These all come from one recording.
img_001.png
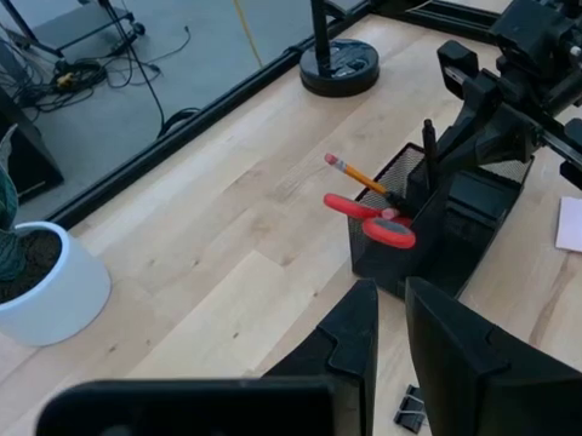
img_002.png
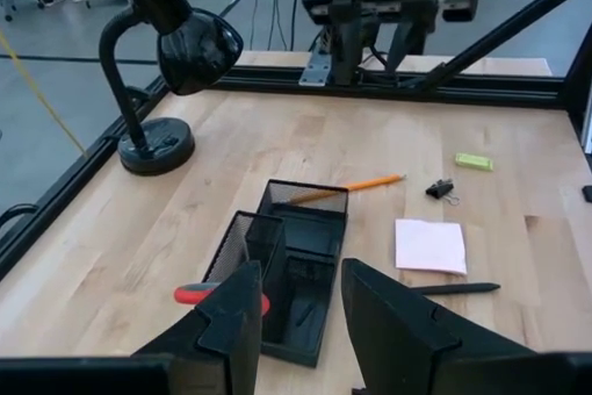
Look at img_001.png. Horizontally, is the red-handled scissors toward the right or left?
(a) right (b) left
(a) right
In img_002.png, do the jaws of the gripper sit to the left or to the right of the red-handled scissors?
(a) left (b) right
(b) right
